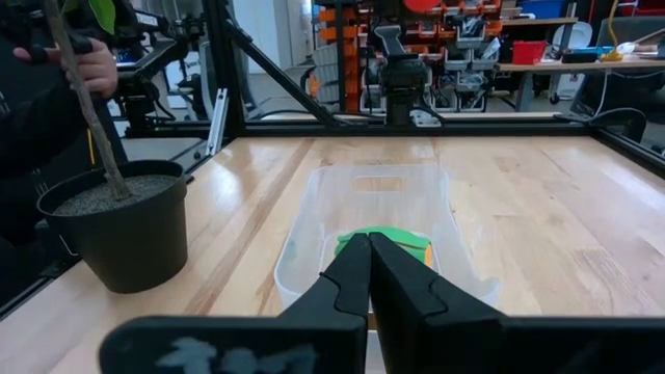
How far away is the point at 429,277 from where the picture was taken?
0.072m

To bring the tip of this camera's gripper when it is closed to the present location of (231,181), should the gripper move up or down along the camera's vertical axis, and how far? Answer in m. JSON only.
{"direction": "up", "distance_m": 0.029}

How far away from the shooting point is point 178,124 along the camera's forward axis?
2.505 feet

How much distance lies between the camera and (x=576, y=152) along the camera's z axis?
21.31 inches

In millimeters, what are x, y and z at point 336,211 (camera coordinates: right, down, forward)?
(2, 30, 431)

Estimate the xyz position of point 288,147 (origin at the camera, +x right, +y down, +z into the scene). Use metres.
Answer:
(-0.089, -0.079, 0.649)

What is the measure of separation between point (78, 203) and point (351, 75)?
2162 millimetres

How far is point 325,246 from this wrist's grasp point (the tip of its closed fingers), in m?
0.265

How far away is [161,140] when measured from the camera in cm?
73.3

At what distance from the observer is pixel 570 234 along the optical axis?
0.359 m

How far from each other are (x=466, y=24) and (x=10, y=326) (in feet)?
6.717

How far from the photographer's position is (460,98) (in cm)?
198.2

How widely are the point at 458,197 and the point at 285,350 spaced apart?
0.438 meters

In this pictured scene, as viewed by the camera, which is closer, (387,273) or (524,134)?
(387,273)

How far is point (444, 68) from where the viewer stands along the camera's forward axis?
1929 mm

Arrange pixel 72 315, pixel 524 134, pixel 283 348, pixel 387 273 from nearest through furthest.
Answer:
pixel 283 348
pixel 387 273
pixel 72 315
pixel 524 134

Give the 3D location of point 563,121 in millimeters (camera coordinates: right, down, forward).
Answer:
(439, -129, 638)

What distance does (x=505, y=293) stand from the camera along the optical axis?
294 millimetres

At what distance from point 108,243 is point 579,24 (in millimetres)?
3931

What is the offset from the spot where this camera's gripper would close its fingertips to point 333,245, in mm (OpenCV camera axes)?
(-13, 45, 260)

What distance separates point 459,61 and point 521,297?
1.835m

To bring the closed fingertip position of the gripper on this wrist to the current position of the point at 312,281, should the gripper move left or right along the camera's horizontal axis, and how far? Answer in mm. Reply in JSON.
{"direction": "left", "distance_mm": 32}

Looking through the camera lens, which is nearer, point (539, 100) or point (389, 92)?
point (389, 92)

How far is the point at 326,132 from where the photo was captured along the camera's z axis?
68.4 cm

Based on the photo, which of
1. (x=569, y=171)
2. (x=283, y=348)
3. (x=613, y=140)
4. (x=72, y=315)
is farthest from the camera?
(x=613, y=140)

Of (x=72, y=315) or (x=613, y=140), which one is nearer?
(x=72, y=315)

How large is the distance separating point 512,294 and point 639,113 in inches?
20.00
